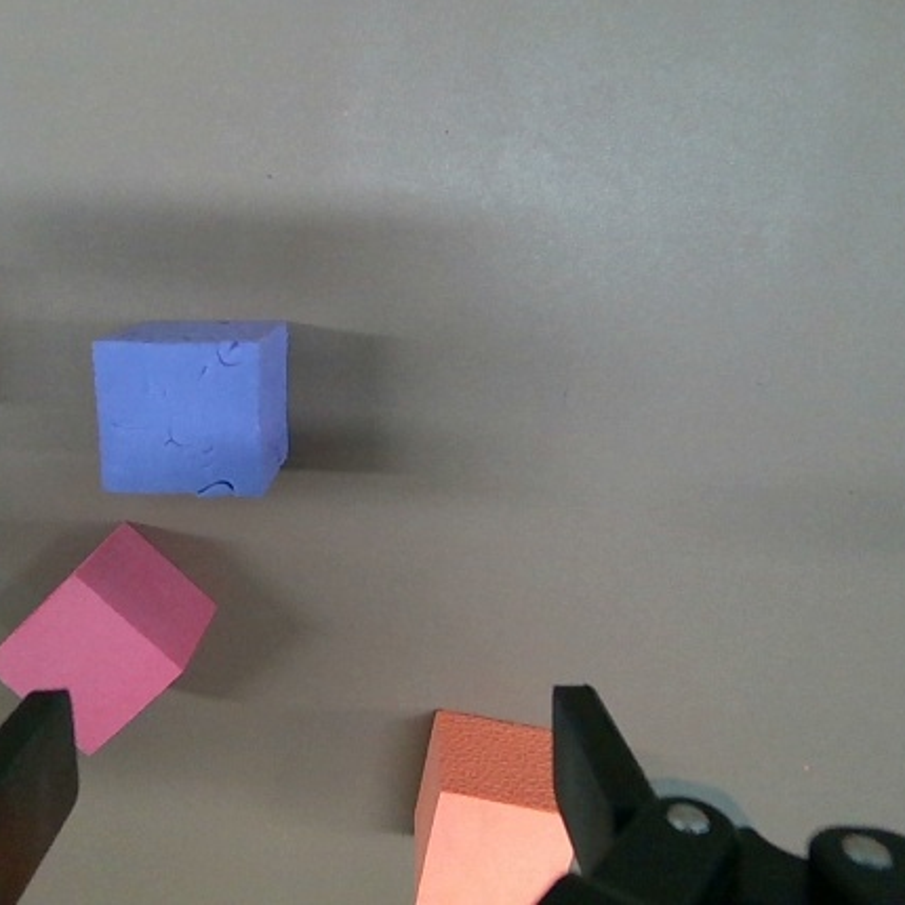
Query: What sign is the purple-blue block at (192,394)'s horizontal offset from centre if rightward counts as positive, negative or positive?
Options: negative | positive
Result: negative
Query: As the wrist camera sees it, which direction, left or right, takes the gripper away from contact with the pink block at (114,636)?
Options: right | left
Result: right
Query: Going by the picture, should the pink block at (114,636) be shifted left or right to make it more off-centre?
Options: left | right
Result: left
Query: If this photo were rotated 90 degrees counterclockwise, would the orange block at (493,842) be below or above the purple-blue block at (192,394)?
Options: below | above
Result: above
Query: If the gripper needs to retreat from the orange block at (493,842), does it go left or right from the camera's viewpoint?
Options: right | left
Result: left
